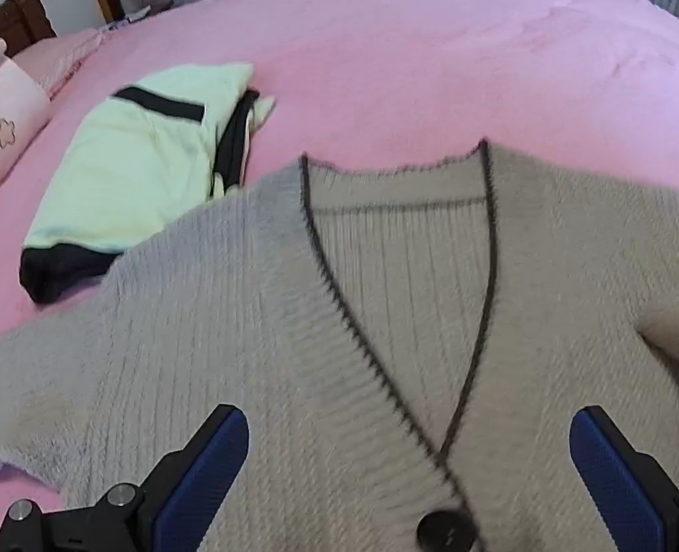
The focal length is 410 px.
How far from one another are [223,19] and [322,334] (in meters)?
0.953

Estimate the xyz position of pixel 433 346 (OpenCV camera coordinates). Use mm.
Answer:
(54, 40, 230)

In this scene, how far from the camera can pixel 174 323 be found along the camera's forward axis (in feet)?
0.912

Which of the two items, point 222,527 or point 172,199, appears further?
point 172,199

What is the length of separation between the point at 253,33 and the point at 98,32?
0.888 metres

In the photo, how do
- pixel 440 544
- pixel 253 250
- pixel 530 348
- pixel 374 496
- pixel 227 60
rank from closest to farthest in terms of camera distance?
pixel 440 544, pixel 374 496, pixel 530 348, pixel 253 250, pixel 227 60

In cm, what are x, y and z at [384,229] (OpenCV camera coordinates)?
(3.2, -3.3, 29.1)

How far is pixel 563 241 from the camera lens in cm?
25.4

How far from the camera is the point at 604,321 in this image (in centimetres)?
21.3

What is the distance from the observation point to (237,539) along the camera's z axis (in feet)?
0.607

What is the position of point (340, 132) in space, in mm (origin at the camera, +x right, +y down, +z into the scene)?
(-2, -143, 398)

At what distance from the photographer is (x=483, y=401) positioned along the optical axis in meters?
0.204

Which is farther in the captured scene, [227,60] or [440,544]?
[227,60]

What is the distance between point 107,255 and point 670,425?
439mm

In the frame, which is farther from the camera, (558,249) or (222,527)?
(558,249)

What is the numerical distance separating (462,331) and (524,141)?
0.701ft

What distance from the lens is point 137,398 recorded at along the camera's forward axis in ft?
0.816

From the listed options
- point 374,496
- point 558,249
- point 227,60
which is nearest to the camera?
point 374,496

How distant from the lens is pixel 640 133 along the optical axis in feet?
1.055

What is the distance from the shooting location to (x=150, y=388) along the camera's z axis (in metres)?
0.251

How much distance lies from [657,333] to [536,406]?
0.091 meters

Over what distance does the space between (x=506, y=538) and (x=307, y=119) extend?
0.420m

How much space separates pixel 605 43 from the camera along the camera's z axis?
0.465m
